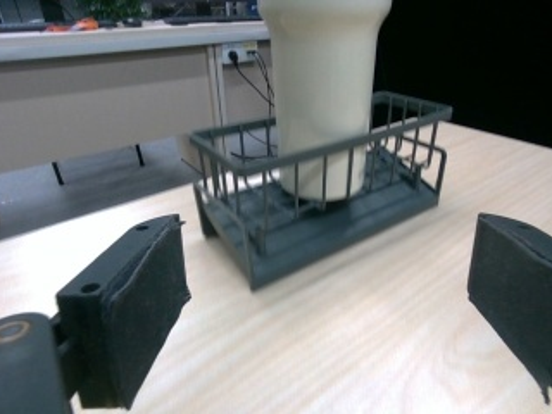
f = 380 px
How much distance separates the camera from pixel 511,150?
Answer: 54.1 centimeters.
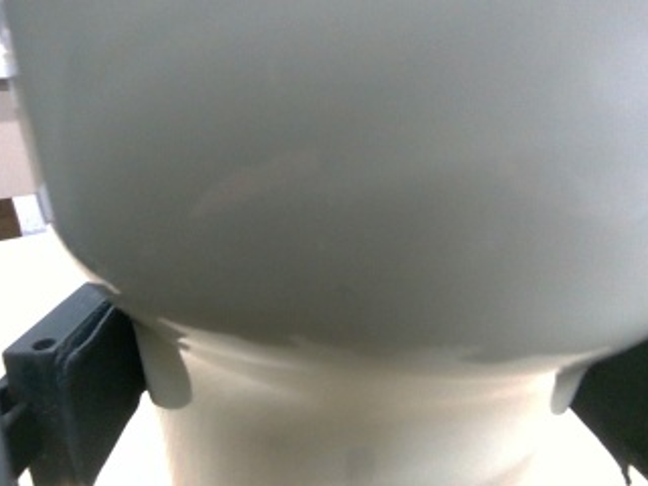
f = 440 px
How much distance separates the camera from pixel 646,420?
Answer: 7.1 centimeters.
